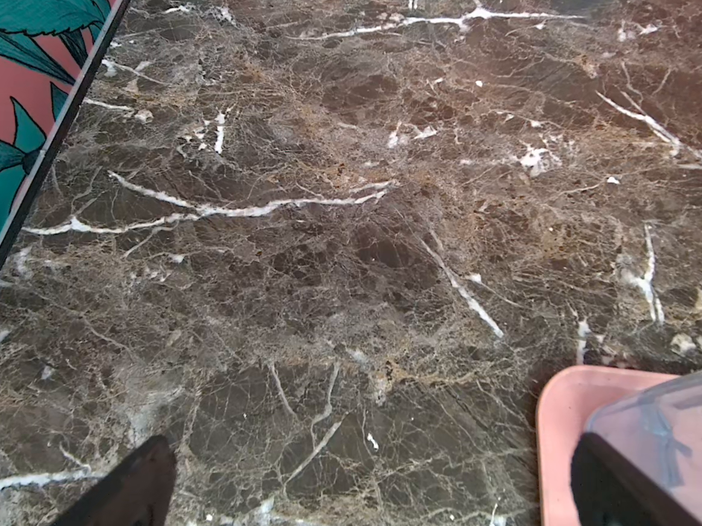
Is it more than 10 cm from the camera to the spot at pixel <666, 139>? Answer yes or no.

Yes.

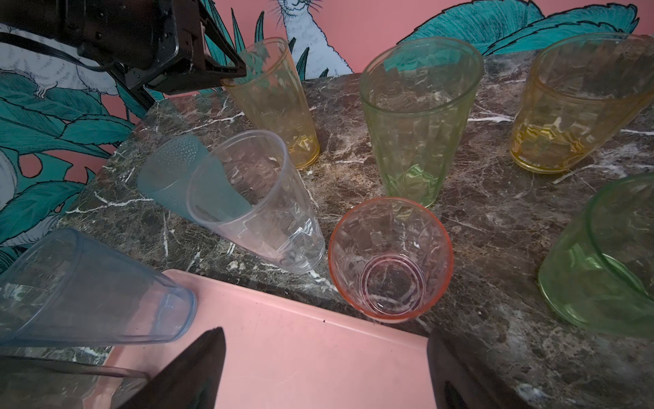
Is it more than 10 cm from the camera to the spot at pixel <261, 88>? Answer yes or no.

Yes.

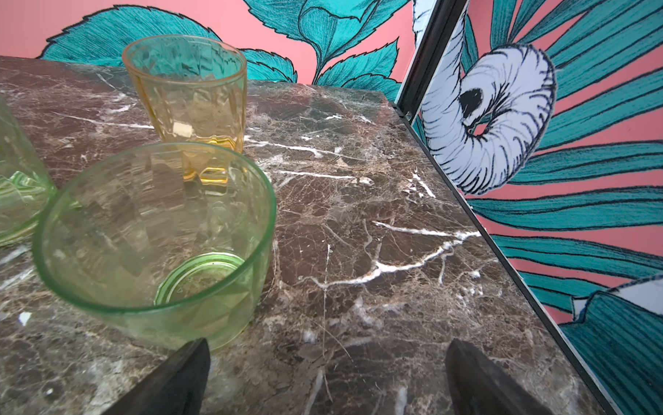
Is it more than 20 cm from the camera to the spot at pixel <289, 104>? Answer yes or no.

Yes.

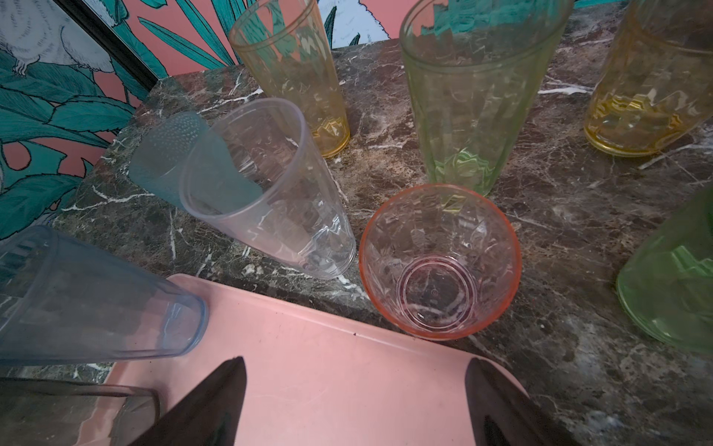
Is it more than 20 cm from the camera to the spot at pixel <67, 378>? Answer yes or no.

Yes.

